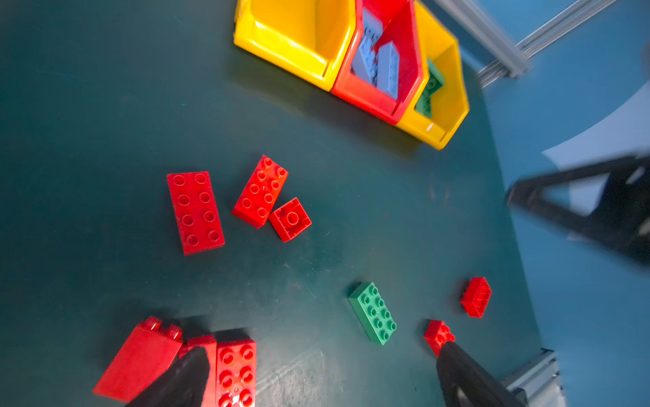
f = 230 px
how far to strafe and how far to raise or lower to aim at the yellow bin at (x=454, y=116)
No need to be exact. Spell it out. right by twenty-three centimetres, up by six centimetres
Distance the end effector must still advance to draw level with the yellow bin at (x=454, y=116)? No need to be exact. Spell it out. thirty-five centimetres
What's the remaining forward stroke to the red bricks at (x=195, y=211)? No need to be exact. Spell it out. twelve centimetres
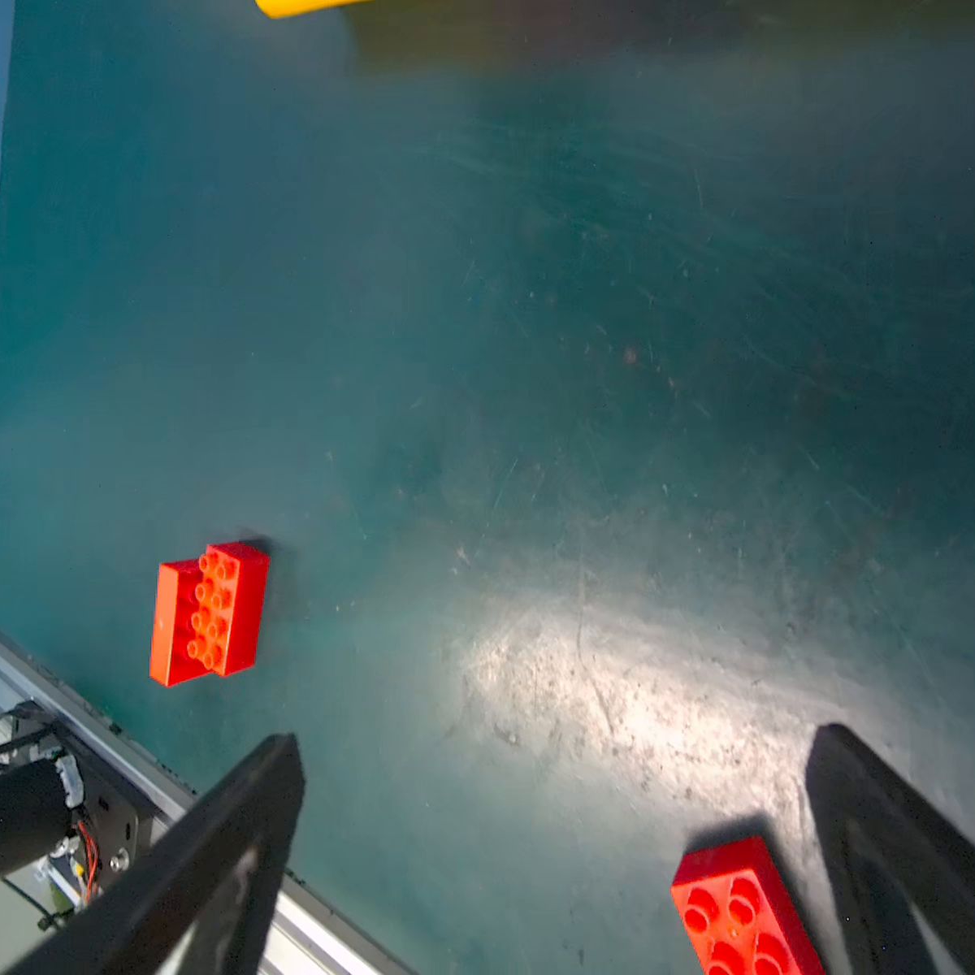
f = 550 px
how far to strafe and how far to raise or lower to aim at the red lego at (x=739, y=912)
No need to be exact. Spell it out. right by seven centimetres, down by eleven centimetres
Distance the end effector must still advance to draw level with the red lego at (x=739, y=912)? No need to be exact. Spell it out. three centimetres
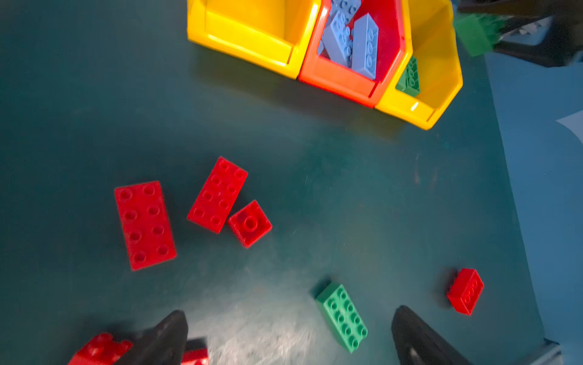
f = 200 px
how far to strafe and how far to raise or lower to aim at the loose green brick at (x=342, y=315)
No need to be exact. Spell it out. right by six centimetres, down by thirteen centimetres
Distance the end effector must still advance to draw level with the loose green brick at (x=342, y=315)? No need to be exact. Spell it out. nine centimetres
